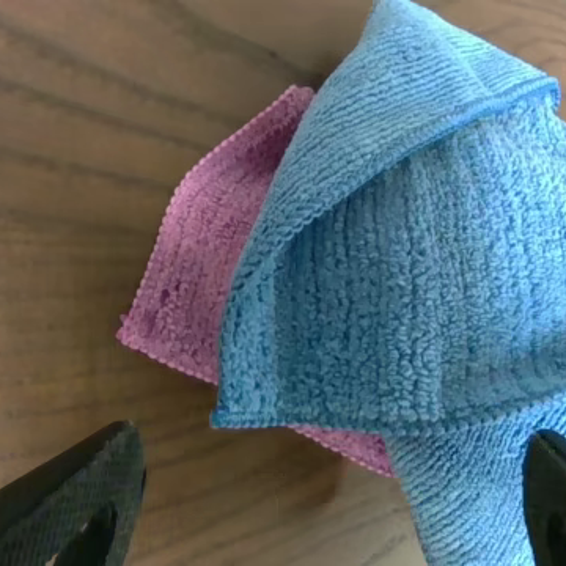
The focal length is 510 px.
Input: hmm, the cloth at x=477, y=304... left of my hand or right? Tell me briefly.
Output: My answer: right.
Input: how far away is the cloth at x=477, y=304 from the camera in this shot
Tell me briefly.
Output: 5.0 in, roughly.
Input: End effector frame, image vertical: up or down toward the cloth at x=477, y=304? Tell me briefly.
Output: Up, toward the cloth at x=477, y=304.
